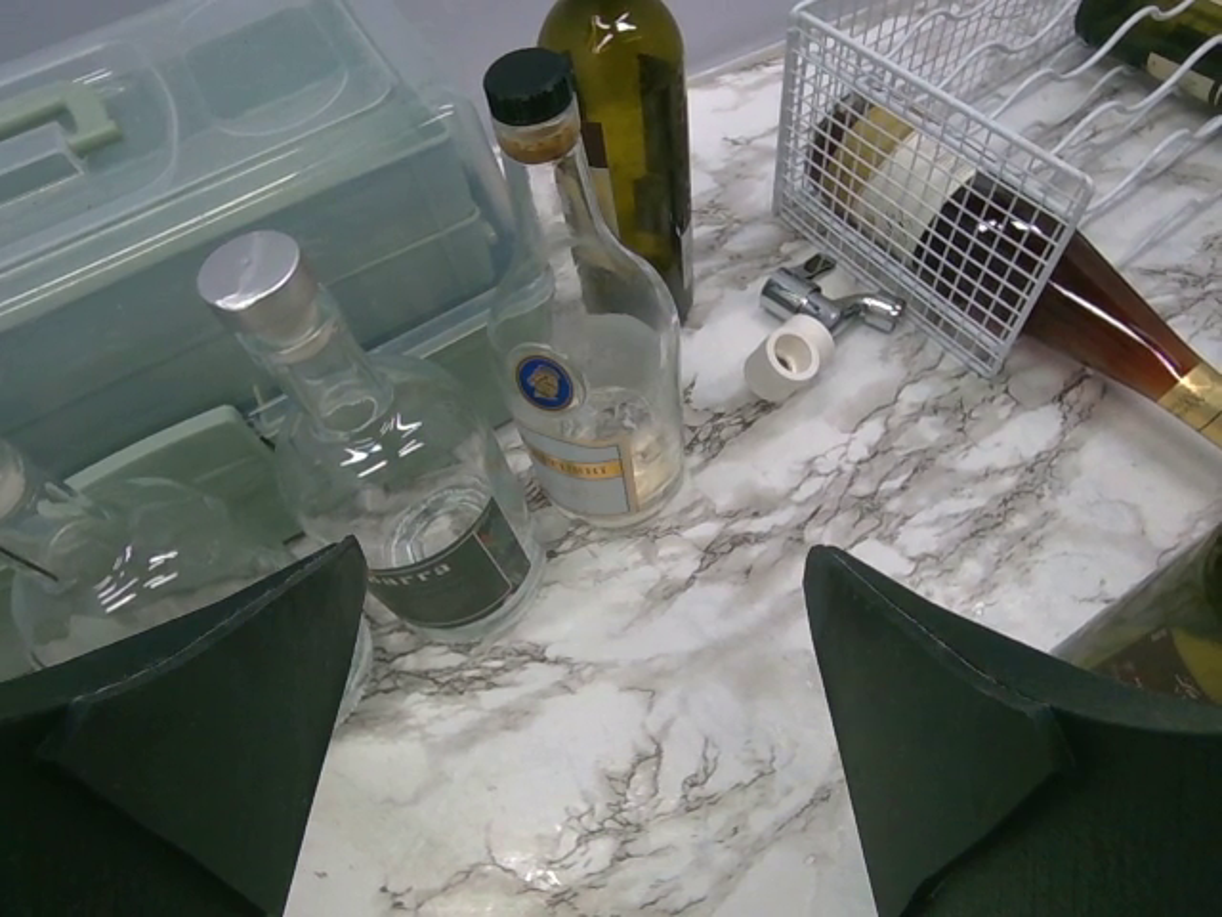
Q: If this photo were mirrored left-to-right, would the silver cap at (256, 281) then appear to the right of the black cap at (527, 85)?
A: yes
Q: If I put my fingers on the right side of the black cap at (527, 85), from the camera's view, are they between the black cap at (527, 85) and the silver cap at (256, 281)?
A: no
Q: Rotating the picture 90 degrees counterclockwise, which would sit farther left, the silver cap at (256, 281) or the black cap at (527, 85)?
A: the black cap
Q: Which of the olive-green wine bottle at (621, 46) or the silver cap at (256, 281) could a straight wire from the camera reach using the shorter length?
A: the silver cap
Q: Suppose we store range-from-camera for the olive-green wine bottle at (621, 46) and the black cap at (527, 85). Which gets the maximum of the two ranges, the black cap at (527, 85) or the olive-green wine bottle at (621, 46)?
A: the olive-green wine bottle
